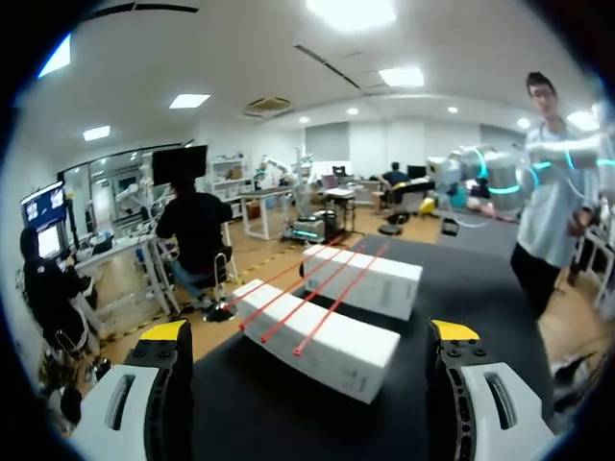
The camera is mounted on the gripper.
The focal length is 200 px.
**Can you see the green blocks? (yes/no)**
no

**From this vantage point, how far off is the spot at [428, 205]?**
1.4 ft

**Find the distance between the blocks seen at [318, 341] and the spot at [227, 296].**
5.9 ft

